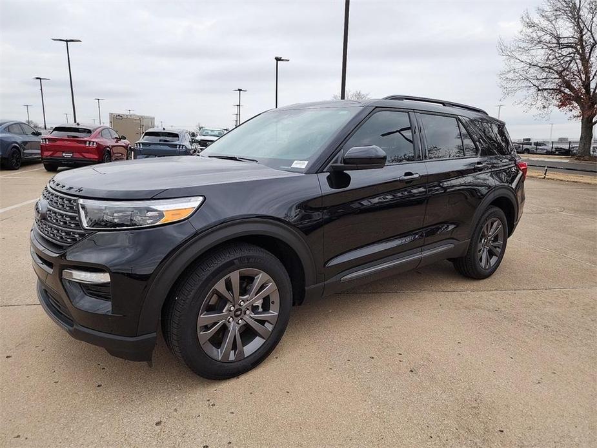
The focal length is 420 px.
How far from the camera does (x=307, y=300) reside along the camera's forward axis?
2877 millimetres

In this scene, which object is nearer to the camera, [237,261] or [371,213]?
[237,261]

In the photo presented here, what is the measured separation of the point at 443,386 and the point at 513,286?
2.14 meters

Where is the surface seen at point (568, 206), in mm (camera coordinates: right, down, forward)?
(6072, -399, 9500)

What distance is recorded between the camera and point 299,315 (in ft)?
11.3

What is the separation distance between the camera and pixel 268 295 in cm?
260

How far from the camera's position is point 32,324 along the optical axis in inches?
123

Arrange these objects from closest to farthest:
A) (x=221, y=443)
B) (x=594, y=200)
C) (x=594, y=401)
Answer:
(x=221, y=443) → (x=594, y=401) → (x=594, y=200)

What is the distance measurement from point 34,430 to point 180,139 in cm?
1328

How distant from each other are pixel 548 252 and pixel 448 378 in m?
3.77

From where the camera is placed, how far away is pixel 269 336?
266cm

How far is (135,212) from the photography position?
215 cm

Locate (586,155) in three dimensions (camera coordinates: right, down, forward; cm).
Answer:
(1976, -471, 2898)

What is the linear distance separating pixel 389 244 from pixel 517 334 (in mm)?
1167

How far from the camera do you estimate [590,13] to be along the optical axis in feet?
81.6

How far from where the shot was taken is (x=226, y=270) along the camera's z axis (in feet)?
7.79

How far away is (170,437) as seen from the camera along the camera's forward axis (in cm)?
208

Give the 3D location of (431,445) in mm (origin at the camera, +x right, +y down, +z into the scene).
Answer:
(651, 1085, 2070)

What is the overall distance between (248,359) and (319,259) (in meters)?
0.77

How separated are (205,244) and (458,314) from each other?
2317 mm

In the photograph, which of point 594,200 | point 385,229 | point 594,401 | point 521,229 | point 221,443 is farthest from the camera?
point 594,200

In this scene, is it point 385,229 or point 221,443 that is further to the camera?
point 385,229

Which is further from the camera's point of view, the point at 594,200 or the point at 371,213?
the point at 594,200
